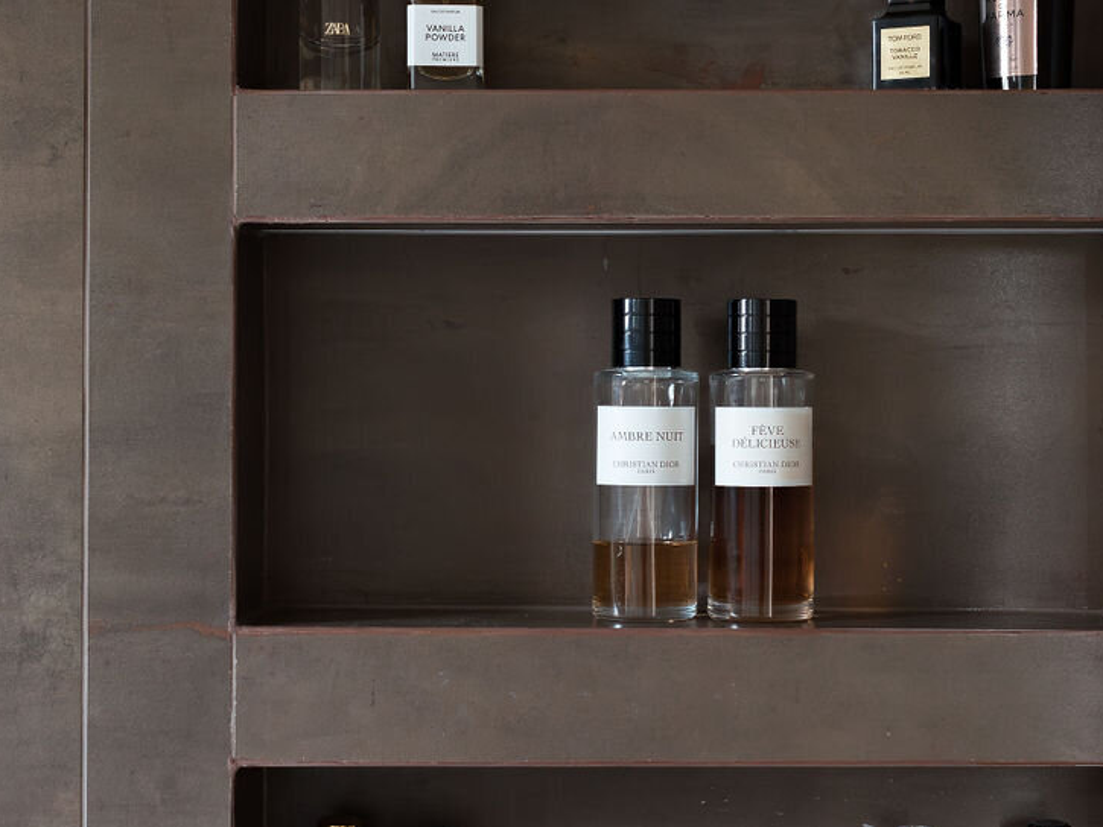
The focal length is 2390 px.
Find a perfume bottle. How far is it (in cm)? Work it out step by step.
Pixel: (761, 467)
Opposite edges: (761, 300), (761, 617)
Size in the image = 617 - 300 = 317 px
Real size ≈ 18.5 cm
Distance = focal length × real size / size in the image = 2390 × 18.5 / 317 = 139.5 cm
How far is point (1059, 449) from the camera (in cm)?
145.1
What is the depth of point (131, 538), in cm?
136.0
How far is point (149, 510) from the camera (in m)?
1.360
